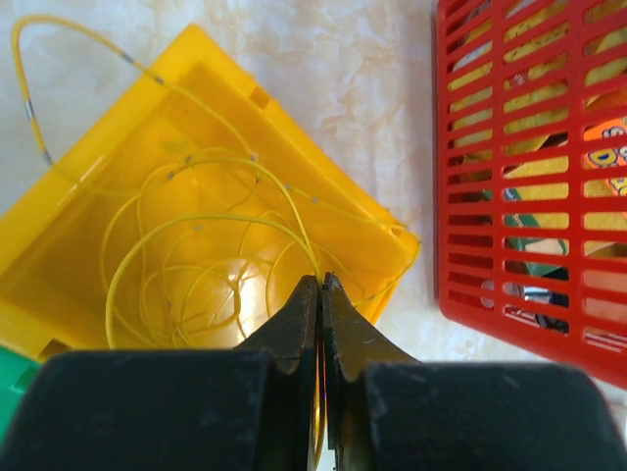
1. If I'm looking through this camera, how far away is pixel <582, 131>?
20.1 centimetres.
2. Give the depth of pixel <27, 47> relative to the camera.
17.4 centimetres.
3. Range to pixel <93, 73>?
18.8 centimetres.
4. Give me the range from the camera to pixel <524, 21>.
23.2 centimetres.
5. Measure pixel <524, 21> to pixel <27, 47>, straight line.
27.0 centimetres.
